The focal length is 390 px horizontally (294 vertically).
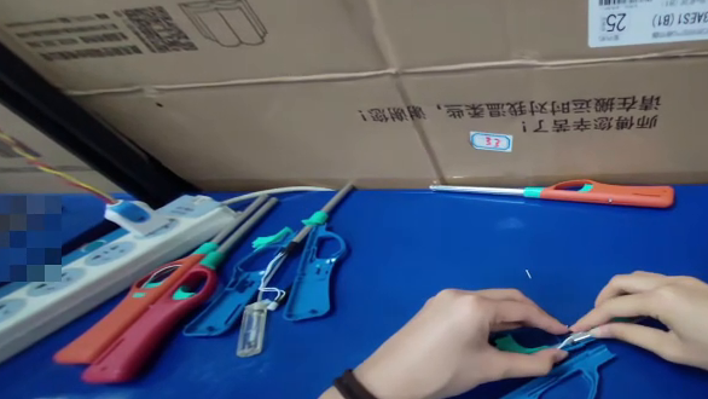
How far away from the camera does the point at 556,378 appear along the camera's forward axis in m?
0.212

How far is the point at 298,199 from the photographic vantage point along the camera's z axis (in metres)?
0.573

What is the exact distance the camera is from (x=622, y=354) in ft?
0.672

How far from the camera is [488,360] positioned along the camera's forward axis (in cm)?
20.8

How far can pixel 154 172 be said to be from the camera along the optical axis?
0.677m

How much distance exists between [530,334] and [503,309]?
6.2 centimetres

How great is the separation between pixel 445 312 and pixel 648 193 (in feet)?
0.882

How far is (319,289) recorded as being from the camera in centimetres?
38.2

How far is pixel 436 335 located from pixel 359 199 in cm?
32.7

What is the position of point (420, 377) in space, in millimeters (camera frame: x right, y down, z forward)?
(30, 125, 202)

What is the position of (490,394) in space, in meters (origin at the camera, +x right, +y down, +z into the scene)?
(0.078, 0.164, 0.223)

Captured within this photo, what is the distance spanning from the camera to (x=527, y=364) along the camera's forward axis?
0.678 feet

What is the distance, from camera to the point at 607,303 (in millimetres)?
213

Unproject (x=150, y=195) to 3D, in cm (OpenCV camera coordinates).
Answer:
(-24.1, 0.0, 68.1)

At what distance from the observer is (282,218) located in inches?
21.51
